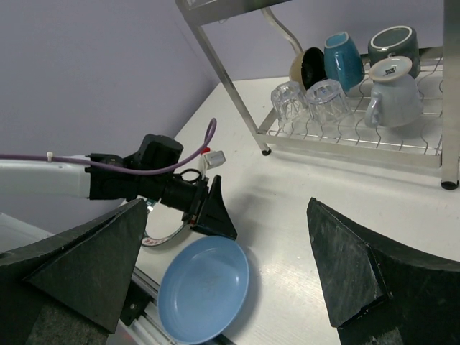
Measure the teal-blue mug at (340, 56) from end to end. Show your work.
Real size ≈ 11.8 cm
Opposite edges: (333, 35), (350, 88)
Apparent size = √((350 − 333)² + (88 − 35)²) = 56 px
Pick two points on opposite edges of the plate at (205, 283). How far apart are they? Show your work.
Real size ≈ 19.5 cm
Opposite edges: (164, 328), (242, 250)
Apparent size = √((242 − 164)² + (328 − 250)²) = 110 px
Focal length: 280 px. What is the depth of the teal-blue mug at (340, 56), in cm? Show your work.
Distance = focal length × real size ÷ apparent size = 280 × 11.8 ÷ 56 = 59.0 cm
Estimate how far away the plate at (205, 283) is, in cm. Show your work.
Distance = focal length × real size ÷ apparent size = 280 × 19.5 ÷ 110 = 49.6 cm
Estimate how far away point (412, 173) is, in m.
0.493
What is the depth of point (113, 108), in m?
0.863
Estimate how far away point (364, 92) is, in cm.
65.3
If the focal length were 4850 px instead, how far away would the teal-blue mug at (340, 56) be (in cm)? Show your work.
Distance = focal length × real size ÷ apparent size = 4850 × 11.8 ÷ 56 = 1022.0 cm
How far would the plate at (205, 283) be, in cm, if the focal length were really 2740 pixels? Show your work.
Distance = focal length × real size ÷ apparent size = 2740 × 19.5 ÷ 110 = 485.7 cm
